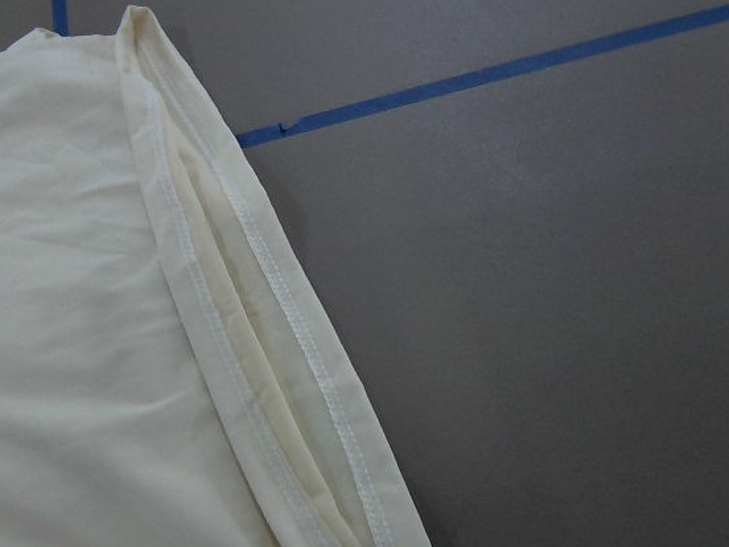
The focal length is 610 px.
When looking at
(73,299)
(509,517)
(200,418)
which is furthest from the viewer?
(73,299)

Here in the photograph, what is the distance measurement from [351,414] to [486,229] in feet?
0.374

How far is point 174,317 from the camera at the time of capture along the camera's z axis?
306 millimetres

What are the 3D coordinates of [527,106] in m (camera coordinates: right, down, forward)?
(0.088, -0.090, 0.334)

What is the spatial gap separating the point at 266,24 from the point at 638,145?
0.740 ft

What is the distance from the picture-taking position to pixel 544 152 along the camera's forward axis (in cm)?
32.3

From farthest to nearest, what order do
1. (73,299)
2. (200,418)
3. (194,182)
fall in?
(194,182)
(73,299)
(200,418)

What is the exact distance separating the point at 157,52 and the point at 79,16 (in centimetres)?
7.1

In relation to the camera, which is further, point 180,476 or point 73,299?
point 73,299

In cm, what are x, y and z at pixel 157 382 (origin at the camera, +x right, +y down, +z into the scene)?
(-10.0, 5.3, 29.1)

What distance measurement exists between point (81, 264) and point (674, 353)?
0.294 meters

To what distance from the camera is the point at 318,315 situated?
303mm

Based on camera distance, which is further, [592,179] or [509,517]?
[592,179]

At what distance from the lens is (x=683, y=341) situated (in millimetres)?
281

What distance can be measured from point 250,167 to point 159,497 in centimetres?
17.3

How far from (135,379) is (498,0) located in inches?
11.47

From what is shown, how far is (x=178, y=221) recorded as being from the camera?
1.057 feet

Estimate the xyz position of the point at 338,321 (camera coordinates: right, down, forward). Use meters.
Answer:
(-0.013, 0.024, 0.301)

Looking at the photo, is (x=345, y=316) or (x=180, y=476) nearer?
(x=180, y=476)

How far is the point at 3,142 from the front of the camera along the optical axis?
0.355m

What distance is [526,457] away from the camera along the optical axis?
10.63 inches

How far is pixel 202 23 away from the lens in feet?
1.253

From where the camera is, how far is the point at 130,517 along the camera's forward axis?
0.874 ft
